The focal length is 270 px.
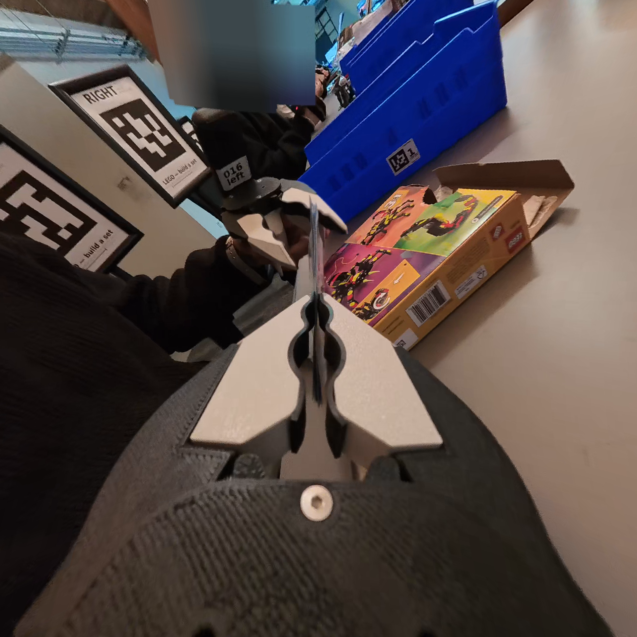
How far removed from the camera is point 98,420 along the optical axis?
255 millimetres

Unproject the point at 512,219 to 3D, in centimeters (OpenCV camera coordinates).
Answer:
(13.5, -6.9, 18.7)

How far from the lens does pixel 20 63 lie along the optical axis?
2798mm

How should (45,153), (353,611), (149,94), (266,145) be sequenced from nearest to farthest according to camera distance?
(353,611), (149,94), (266,145), (45,153)

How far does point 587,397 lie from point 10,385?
0.393 meters

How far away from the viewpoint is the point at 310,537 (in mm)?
45

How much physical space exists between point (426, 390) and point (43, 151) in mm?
4871

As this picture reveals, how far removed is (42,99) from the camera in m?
2.969

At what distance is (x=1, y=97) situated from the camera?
2.875 meters

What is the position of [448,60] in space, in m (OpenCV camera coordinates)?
(0.146, -0.291, 0.301)

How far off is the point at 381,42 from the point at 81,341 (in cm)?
84.0

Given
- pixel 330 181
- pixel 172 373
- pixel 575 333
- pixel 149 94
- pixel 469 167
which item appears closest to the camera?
pixel 575 333

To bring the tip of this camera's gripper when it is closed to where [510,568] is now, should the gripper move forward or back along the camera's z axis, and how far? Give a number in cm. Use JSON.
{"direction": "back", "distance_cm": 11.0}

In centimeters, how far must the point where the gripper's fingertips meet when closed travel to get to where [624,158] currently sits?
24.8

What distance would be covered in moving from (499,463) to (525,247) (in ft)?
0.667

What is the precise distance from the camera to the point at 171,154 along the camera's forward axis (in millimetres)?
754

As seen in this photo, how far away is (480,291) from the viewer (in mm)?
206

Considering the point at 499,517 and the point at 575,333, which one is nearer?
the point at 499,517

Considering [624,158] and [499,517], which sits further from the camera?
[624,158]

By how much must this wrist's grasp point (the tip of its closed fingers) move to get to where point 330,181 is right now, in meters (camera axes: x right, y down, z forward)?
(0.017, -0.187, 0.239)

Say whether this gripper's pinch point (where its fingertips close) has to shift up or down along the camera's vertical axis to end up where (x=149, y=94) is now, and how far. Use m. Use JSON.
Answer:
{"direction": "up", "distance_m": 0.605}

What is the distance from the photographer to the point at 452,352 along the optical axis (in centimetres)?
19.1

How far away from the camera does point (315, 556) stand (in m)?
0.043

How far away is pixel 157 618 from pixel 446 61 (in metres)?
0.457

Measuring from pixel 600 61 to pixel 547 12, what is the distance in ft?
0.908

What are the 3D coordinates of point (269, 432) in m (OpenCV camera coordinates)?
(-0.012, 0.028, 0.066)

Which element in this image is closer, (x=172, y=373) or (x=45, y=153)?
(x=172, y=373)
